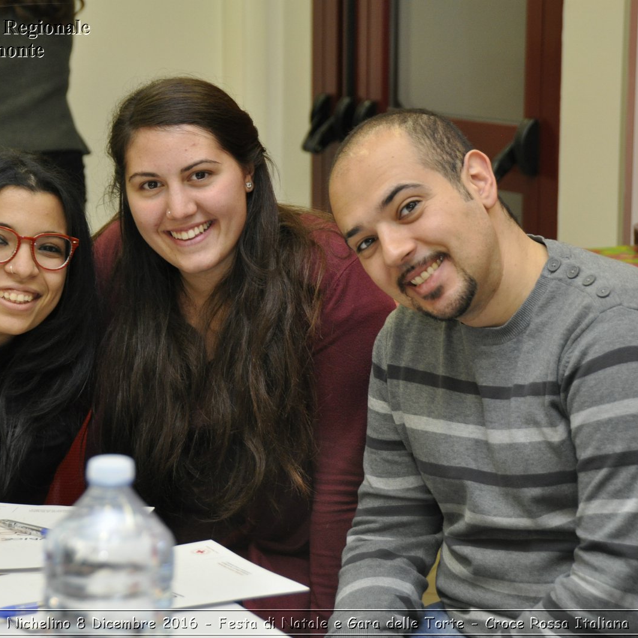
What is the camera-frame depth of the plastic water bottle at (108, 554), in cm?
251.4
